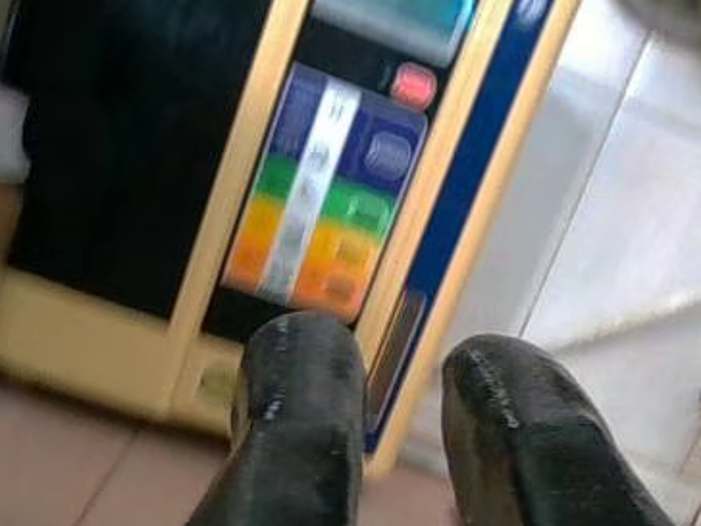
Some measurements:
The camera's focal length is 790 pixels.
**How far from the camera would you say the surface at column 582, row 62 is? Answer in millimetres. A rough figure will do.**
546 millimetres.

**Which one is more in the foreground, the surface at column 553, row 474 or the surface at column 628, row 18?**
The surface at column 553, row 474.

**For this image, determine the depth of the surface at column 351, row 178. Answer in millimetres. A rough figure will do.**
365 millimetres.

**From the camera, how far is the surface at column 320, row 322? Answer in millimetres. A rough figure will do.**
104 millimetres.

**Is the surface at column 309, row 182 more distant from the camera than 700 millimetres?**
Nope.

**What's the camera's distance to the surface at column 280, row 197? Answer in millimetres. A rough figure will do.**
362 millimetres.

